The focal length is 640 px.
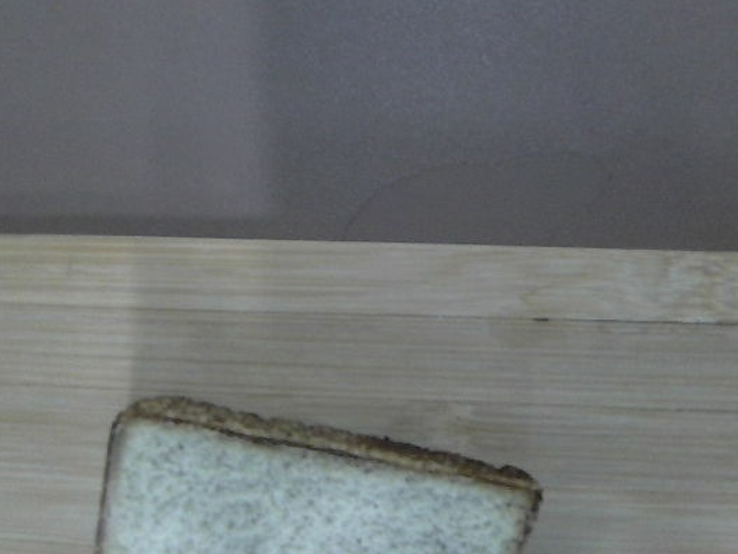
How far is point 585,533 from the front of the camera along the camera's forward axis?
0.172 metres

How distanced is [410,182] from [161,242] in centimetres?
7.3

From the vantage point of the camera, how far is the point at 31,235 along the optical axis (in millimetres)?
200

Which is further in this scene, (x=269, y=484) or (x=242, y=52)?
(x=242, y=52)

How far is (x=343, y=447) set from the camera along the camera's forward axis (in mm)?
167

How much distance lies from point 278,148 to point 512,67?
73mm

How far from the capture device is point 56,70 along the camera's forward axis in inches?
7.84

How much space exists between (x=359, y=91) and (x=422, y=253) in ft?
0.180

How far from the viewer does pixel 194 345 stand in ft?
0.590

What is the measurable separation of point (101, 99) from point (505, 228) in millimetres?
129

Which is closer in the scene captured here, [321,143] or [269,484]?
[269,484]

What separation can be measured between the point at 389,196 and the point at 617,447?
93 mm

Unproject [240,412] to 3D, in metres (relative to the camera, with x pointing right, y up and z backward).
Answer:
(-0.035, -0.037, -0.177)

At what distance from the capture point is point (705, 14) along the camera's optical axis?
0.591 feet

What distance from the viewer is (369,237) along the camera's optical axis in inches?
7.56

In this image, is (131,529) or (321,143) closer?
(131,529)

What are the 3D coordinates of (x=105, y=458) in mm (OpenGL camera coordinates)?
(-69, -48, -173)

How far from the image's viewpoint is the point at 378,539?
16.4cm

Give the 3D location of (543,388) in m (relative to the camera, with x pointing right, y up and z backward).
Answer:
(0.046, -0.030, -0.172)

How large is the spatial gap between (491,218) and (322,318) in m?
0.058

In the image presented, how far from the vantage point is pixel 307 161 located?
193 millimetres
